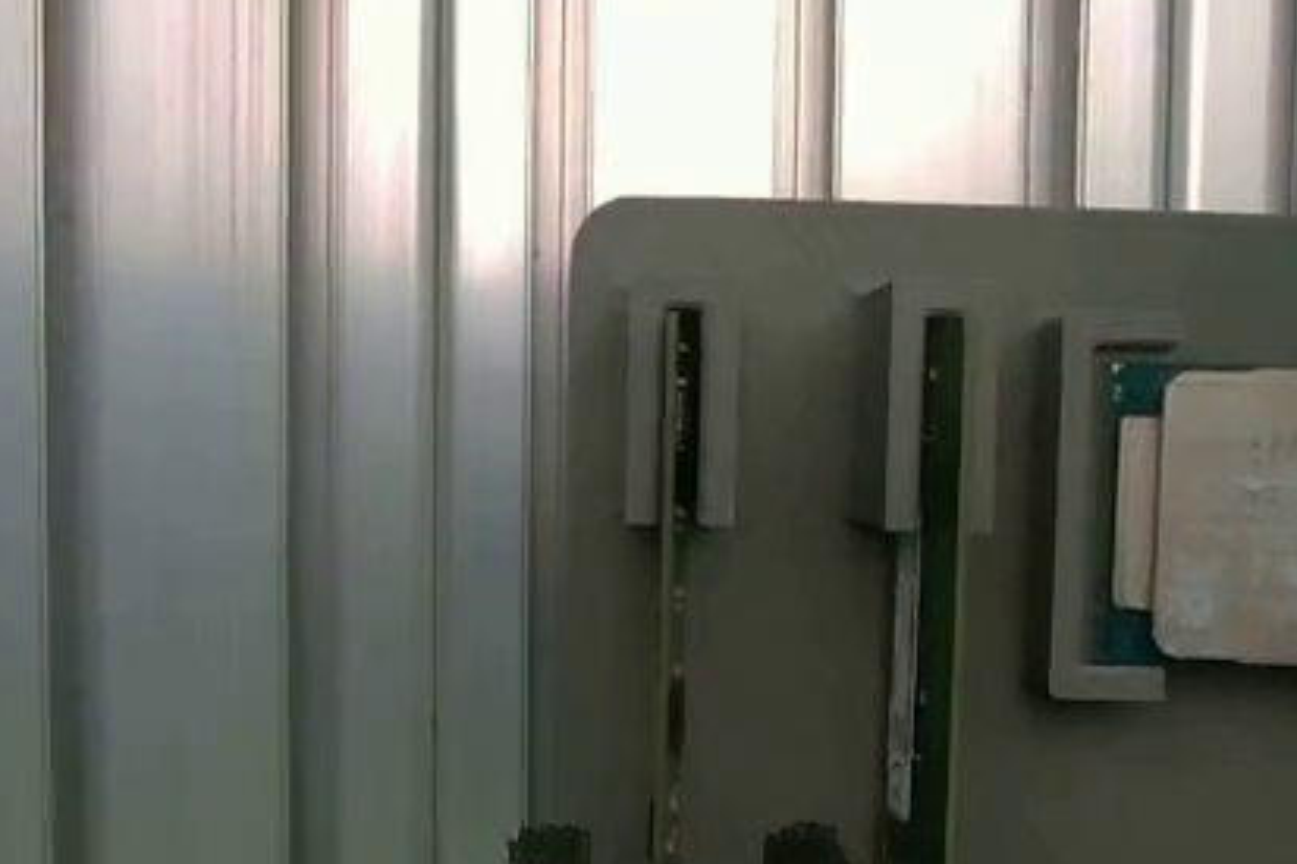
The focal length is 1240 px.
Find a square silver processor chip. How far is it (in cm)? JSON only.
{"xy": [1286, 475], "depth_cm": 18.1}
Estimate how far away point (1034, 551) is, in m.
0.19
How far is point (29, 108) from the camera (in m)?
0.20
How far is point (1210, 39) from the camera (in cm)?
19.9
